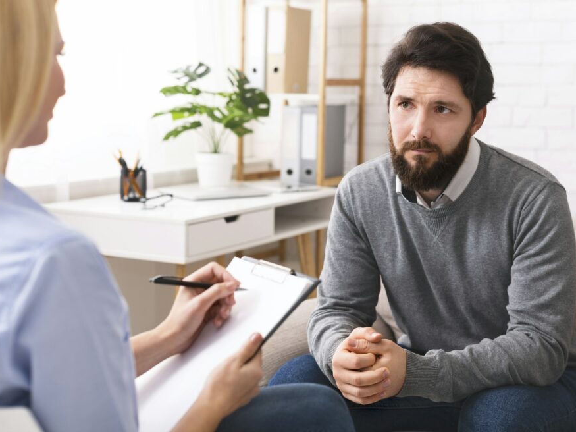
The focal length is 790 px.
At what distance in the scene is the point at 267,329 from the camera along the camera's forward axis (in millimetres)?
1073

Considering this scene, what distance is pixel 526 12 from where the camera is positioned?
3.16 metres

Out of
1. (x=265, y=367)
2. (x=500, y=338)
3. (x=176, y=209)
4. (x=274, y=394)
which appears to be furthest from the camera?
(x=176, y=209)

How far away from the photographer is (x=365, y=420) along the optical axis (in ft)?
5.17

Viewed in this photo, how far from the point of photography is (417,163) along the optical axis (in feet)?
5.26

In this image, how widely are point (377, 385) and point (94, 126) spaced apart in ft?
5.72

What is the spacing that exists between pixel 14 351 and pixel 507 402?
0.96m

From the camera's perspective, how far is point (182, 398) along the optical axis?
1.08 m

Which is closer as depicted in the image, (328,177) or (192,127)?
(192,127)

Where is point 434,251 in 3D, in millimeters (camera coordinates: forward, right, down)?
(1610, 301, 74)

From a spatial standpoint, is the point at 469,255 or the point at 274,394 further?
the point at 469,255

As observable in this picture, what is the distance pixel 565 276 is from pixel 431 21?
2096 millimetres

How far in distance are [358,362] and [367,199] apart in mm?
416

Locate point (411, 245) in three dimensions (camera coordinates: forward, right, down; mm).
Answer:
(1653, 259, 62)

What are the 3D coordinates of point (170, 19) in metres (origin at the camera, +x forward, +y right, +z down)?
(3.14, -0.47, -0.78)

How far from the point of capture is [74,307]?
708 mm

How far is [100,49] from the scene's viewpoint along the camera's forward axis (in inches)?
110

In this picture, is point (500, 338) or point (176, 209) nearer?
point (500, 338)

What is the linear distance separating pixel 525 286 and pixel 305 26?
2179 mm

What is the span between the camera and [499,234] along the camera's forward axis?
5.07 feet

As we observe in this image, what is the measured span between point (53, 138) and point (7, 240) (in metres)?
2.01

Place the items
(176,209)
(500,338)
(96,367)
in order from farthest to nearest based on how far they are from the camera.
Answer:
(176,209) → (500,338) → (96,367)

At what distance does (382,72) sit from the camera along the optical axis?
1.71 meters
